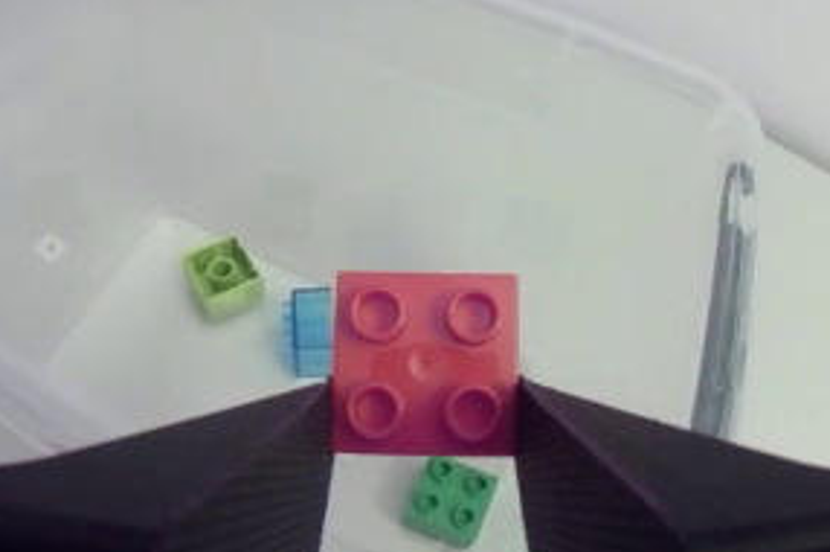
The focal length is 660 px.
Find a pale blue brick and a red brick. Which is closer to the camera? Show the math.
Pale blue brick: pixel (306, 326), depth ≈ 29.3 cm
Red brick: pixel (428, 352), depth ≈ 10.4 cm
Depths: 10.4 < 29.3
Answer: red brick
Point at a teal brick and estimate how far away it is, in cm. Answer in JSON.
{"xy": [457, 498], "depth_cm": 26.0}
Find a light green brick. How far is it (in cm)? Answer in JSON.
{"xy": [222, 274], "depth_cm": 32.2}
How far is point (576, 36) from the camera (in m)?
0.211
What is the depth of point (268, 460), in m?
0.066
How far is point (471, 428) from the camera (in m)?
0.101
